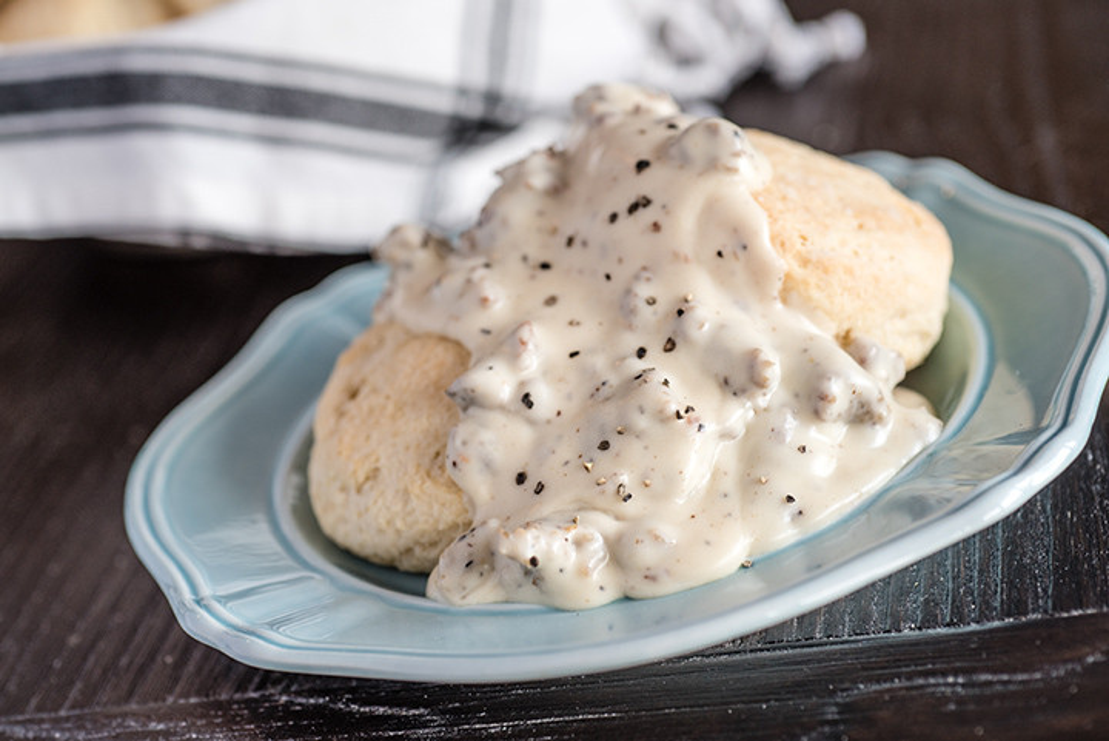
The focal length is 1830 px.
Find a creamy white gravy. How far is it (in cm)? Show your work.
Location: (636, 367)
Endpoints: (576, 103), (715, 575)
Apparent size = √((715 − 576)² + (575 − 103)²) = 492 px
True size ≈ 10.5 cm
Depth = focal length × true size / apparent size = 1830 × 10.5 / 492 = 39.1 cm
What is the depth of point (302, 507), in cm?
44.5
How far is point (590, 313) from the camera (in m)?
0.41
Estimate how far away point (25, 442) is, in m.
0.54
